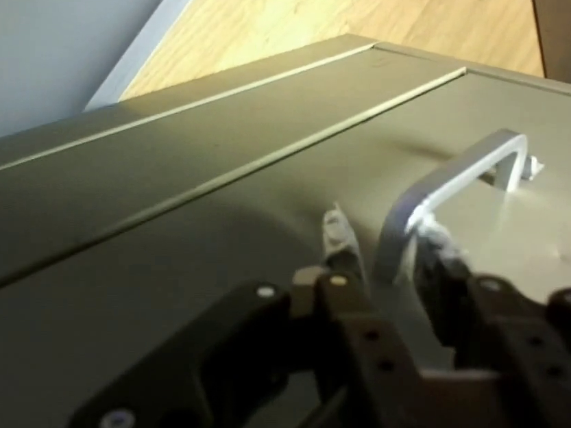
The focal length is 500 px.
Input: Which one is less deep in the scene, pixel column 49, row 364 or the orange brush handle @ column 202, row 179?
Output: I can't see the orange brush handle here.
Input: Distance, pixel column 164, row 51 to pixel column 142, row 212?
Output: 15.2 cm
